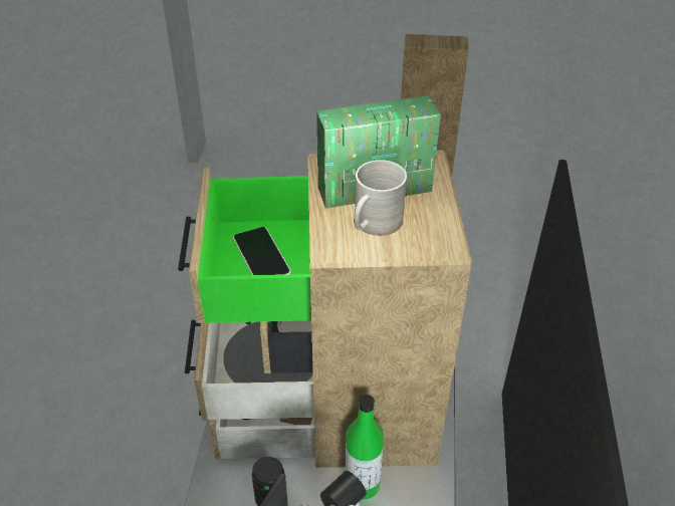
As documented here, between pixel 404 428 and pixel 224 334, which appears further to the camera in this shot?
pixel 224 334

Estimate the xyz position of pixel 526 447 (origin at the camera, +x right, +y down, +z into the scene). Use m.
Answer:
(0.572, 0.588, 2.389)

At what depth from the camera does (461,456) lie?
2.777m

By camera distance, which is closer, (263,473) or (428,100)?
(428,100)

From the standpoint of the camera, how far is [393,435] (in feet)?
5.404

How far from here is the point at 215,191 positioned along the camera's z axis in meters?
1.555

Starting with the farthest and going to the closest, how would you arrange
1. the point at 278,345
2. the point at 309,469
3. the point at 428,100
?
the point at 309,469
the point at 278,345
the point at 428,100

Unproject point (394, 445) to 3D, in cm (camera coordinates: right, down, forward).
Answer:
(12.1, 41.1, 167.3)

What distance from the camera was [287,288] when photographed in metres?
1.360

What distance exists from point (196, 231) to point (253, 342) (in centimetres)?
45.0

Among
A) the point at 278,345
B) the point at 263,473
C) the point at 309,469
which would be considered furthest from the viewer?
the point at 309,469

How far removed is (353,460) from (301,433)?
14.2cm

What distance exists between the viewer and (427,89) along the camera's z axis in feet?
9.325

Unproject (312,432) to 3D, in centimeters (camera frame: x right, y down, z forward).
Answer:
(-5.3, 38.3, 166.4)

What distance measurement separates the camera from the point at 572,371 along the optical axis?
6.190ft

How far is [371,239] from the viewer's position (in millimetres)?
1355

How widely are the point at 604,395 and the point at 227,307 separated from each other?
81.2 cm

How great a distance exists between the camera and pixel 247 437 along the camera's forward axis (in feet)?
5.476

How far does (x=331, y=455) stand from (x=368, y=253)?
57.3cm

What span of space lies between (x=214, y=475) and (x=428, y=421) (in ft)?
1.603

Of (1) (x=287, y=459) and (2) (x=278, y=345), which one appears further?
(1) (x=287, y=459)

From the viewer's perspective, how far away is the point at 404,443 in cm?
166.9

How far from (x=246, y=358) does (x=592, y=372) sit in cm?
75.0
